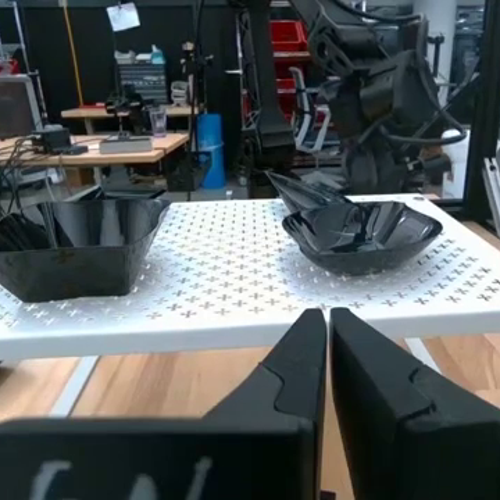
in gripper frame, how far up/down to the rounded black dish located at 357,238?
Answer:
Down by 2.7 centimeters
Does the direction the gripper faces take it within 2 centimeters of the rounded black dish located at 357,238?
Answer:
No
